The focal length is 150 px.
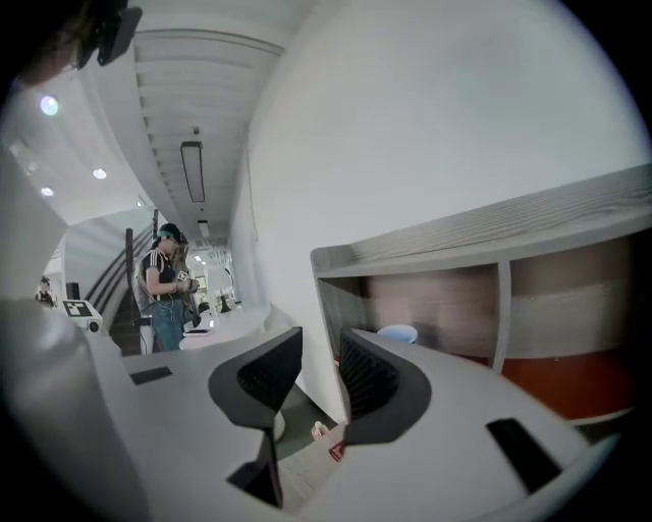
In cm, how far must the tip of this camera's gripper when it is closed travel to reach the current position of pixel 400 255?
24.6

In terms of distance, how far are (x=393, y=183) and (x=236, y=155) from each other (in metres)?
2.333

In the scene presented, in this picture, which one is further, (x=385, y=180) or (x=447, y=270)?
(x=385, y=180)

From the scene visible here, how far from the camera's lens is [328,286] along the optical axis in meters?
0.351

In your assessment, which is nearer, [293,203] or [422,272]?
[422,272]

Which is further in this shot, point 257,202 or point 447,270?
point 257,202

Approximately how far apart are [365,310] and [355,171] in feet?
1.234

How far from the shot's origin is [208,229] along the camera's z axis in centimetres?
329.7

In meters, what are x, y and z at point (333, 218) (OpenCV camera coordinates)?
(0.027, -0.120, 0.467)

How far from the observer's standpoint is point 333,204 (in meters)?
0.458

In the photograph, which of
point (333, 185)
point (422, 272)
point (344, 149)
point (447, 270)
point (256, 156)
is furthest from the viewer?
point (256, 156)

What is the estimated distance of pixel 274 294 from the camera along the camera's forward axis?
106.9cm

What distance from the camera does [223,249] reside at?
186.41 inches

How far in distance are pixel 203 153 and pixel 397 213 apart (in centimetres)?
241.8

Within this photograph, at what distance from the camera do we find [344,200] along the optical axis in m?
0.418

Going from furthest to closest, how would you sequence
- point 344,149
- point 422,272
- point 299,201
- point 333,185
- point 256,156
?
point 256,156 > point 299,201 > point 333,185 > point 344,149 > point 422,272

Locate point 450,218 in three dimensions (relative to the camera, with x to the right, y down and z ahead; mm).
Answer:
(208, -64, 208)

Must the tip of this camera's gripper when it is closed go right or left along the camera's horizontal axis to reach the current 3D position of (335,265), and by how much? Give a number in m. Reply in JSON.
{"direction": "right", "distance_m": 0.033}

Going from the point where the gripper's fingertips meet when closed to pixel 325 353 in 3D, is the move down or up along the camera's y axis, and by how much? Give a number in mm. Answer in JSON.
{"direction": "down", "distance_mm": 378}

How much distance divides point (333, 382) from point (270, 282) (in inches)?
30.69

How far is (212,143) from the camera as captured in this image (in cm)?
135.3

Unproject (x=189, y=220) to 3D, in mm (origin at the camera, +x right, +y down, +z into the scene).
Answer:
(-3379, -916, 3058)

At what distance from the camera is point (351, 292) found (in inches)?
15.34

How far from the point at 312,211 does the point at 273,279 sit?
660 millimetres

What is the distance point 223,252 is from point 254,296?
401.4cm

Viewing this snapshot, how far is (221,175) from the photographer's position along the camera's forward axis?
6.640ft

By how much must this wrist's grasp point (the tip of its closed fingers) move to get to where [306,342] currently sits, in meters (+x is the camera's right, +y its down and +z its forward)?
(-0.095, 0.411, 0.666)
